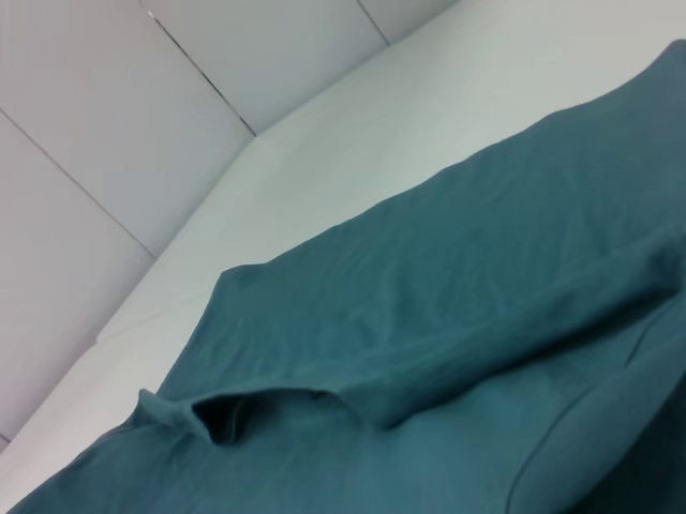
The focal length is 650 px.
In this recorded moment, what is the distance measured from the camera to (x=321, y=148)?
3.138ft

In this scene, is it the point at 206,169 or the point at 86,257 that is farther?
the point at 206,169

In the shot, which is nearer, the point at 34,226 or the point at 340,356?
the point at 340,356

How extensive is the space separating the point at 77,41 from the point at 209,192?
35.6cm

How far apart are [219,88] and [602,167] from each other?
1.091 meters

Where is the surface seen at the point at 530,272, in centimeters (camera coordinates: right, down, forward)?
(10.6, 0.7, 38.2)

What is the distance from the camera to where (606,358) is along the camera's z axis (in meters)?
0.302

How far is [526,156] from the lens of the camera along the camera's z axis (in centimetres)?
49.1

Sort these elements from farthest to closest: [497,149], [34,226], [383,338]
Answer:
[34,226], [497,149], [383,338]

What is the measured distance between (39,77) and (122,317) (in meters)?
0.448

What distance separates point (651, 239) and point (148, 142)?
1069mm

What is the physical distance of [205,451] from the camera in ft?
1.595

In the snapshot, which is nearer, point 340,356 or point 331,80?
point 340,356

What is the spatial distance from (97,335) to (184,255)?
201 millimetres

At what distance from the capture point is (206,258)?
93.6cm

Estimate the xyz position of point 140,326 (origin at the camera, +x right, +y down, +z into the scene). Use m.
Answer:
(-0.287, 0.091, 0.899)

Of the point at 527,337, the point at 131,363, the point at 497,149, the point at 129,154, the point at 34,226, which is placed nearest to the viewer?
the point at 527,337

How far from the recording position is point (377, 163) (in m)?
0.731

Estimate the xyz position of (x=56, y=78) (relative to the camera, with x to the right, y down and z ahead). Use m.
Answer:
(-0.505, -0.314, 1.132)

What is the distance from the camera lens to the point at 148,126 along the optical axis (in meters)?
1.243

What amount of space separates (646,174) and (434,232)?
0.164 m

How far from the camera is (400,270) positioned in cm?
49.1

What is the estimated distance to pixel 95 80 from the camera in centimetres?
118.8
